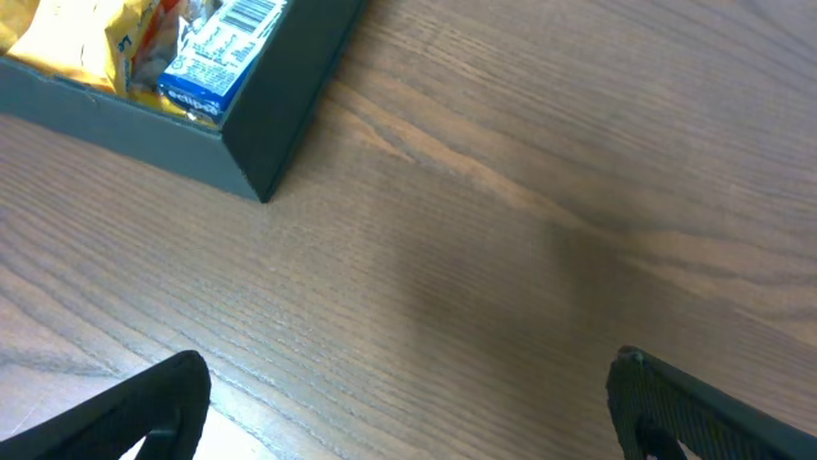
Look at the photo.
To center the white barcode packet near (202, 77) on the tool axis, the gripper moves 95 mm left and 56 mm up.
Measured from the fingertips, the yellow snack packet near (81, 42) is 207 mm away.
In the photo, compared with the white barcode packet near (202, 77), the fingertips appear lower.
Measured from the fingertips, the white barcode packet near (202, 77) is 170 mm away.
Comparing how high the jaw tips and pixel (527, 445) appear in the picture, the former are higher.
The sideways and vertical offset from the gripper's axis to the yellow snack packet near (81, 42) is 146 mm left and 70 mm up.
